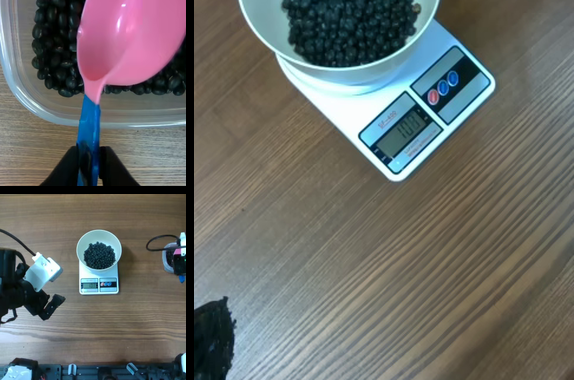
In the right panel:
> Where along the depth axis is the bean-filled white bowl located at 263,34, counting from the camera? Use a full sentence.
The depth of the bean-filled white bowl located at 263,34 is 12.3 inches.
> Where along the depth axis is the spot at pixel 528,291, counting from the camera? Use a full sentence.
The depth of the spot at pixel 528,291 is 14.4 inches.
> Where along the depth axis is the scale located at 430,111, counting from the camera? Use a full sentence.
The depth of the scale located at 430,111 is 14.9 inches.
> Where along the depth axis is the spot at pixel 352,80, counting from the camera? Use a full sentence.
The depth of the spot at pixel 352,80 is 13.1 inches.
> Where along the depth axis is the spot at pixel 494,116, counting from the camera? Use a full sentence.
The depth of the spot at pixel 494,116 is 15.5 inches.
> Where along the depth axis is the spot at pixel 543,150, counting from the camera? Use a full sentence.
The depth of the spot at pixel 543,150 is 15.2 inches.
